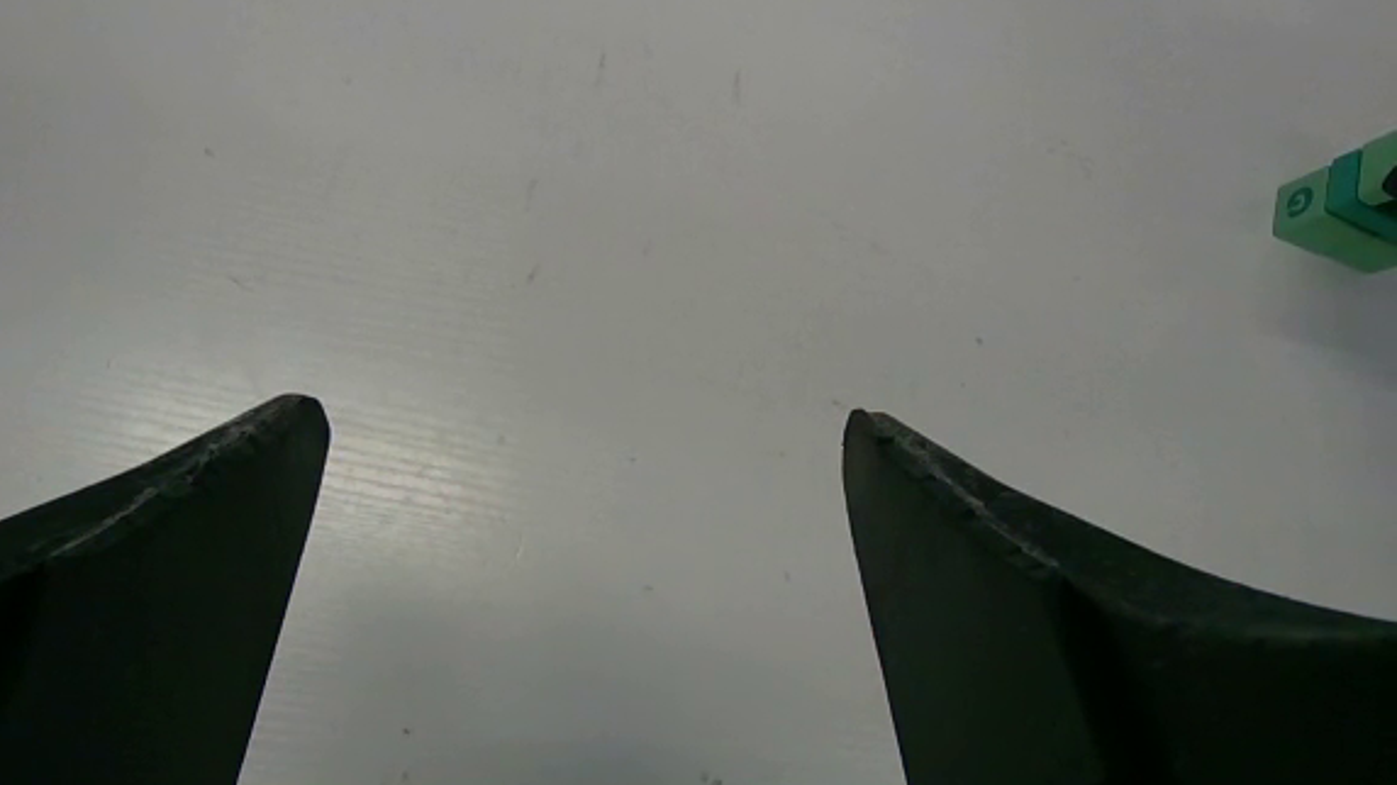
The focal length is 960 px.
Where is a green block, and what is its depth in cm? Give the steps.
Pixel: (1303, 223)
Edge pixels: (1288, 185), (1363, 271)
Apparent size = √((1363 - 1288)² + (271 - 185)²) = 114 px
Real size ≈ 5.9 cm
Depth = focal length × real size / apparent size = 960 × 5.9 / 114 = 49.7 cm
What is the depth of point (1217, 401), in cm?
45.4
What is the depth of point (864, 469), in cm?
13.7
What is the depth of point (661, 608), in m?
0.379
